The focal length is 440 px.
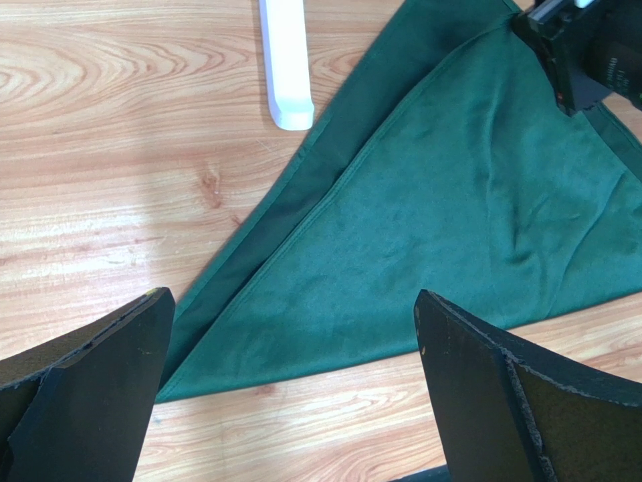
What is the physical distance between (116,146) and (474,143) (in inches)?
12.06

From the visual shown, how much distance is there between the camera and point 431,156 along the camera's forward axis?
39.3 cm

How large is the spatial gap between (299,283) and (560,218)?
0.274 m

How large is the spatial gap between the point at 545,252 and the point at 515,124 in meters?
0.129

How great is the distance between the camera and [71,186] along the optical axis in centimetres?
30.2

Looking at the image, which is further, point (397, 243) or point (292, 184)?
point (397, 243)

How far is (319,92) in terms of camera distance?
0.358 m

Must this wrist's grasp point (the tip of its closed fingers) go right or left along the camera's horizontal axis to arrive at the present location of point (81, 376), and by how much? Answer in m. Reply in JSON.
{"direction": "left", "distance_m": 0.038}

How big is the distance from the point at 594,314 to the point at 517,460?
46.2 cm

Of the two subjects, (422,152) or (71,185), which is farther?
(422,152)

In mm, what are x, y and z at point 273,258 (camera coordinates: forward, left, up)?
(351, 39, -14)

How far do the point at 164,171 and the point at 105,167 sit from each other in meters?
0.042

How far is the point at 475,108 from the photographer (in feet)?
1.323

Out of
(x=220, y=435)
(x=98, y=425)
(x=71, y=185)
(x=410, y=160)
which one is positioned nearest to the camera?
(x=98, y=425)

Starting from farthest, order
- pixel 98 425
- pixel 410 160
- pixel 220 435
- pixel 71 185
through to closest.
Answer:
pixel 410 160
pixel 220 435
pixel 71 185
pixel 98 425

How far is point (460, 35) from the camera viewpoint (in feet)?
1.288

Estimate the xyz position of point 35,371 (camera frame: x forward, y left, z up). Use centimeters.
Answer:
(7.4, 5.1, -2.3)

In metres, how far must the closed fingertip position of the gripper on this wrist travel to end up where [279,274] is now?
0.209

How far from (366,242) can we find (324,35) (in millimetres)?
174

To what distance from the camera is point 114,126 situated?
12.16 inches

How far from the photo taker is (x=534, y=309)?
1.450 feet

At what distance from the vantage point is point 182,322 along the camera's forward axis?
0.332 m

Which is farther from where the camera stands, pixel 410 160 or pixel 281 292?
pixel 410 160

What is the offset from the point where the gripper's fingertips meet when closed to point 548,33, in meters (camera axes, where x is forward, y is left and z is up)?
(0.084, -0.128, 0.129)

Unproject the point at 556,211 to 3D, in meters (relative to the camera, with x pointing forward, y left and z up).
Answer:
(0.442, -0.232, 0.029)

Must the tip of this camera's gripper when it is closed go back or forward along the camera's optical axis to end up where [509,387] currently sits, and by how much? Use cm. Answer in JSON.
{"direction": "back", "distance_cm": 6.3}

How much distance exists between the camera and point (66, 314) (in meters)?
0.306
